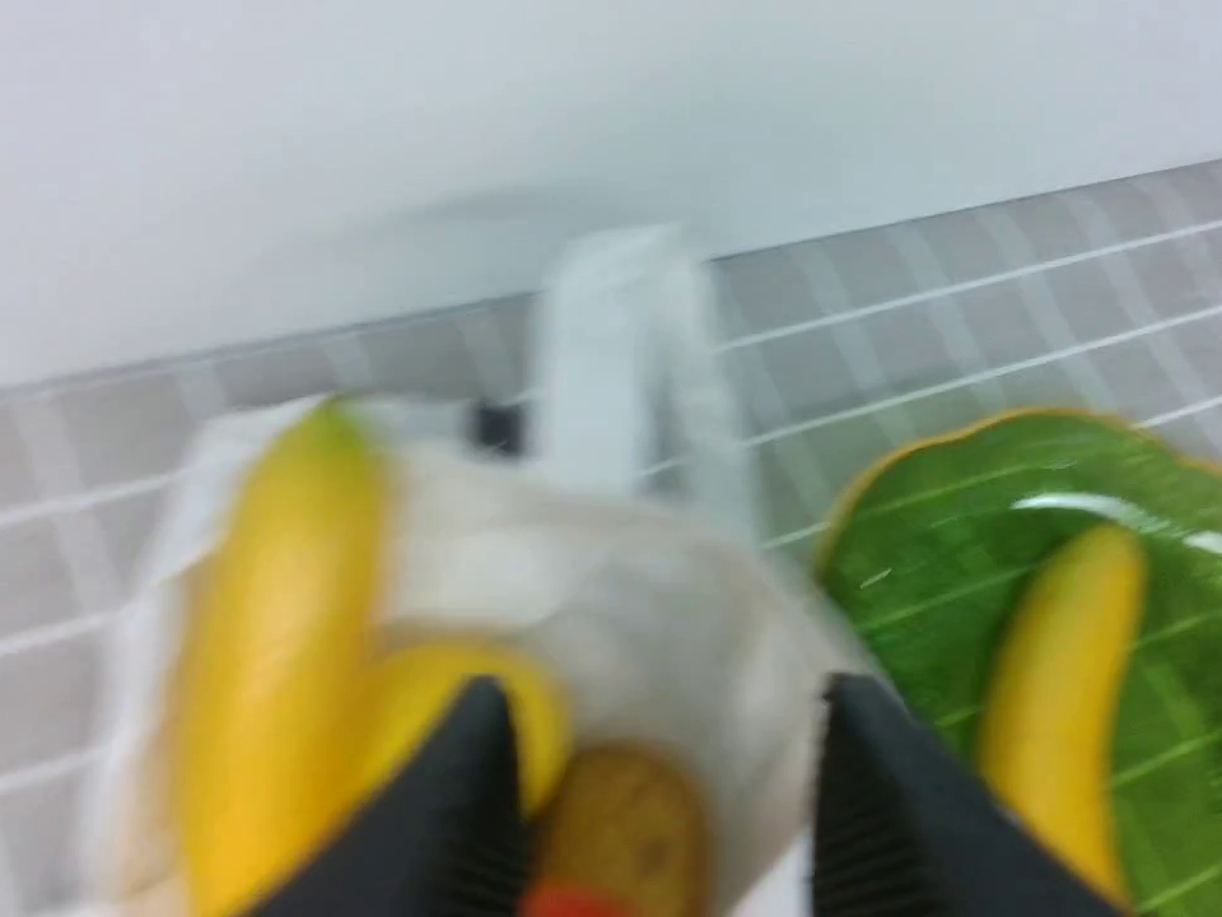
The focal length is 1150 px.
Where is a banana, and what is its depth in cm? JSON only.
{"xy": [1064, 651], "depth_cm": 37.9}
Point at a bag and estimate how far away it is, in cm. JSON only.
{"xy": [691, 645], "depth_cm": 30.6}
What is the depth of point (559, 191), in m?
0.38
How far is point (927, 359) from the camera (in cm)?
48.1
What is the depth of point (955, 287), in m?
0.51
